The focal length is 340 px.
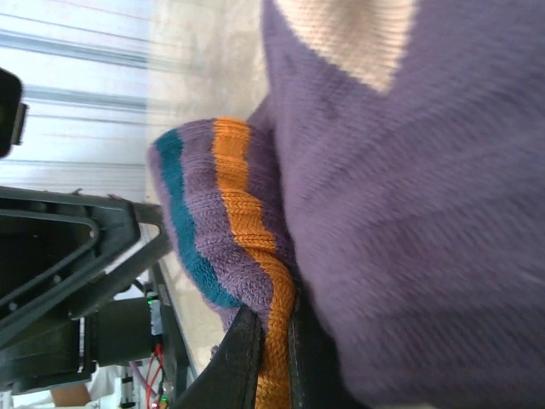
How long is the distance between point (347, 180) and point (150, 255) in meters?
0.109

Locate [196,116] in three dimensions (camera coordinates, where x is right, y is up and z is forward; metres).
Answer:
(-0.051, 0.059, 0.230)

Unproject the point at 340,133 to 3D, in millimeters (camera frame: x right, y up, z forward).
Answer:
(15, 15, 71)

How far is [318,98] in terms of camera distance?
77 millimetres

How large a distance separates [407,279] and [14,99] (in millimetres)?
193

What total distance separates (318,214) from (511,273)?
0.037 m

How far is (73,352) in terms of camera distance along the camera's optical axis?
29.9 cm

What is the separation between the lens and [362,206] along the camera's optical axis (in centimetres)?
6.6

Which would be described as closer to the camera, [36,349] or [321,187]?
[321,187]

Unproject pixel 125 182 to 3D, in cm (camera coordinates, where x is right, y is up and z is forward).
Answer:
(-26.2, 3.5, 60.4)

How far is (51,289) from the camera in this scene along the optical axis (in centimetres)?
12.3

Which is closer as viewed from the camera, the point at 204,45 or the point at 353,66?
the point at 353,66

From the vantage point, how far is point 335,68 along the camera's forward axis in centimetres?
7.5

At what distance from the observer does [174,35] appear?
0.299 metres

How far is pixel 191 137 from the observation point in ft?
0.337

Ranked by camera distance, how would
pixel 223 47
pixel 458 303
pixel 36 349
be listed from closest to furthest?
pixel 458 303 < pixel 223 47 < pixel 36 349

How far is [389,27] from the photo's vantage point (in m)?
0.069

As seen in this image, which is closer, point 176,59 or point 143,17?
point 176,59

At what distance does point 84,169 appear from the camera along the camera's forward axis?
0.563 m

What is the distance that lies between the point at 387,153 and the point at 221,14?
15.1 centimetres

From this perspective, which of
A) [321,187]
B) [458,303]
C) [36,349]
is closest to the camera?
[458,303]

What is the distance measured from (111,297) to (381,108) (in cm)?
14.7
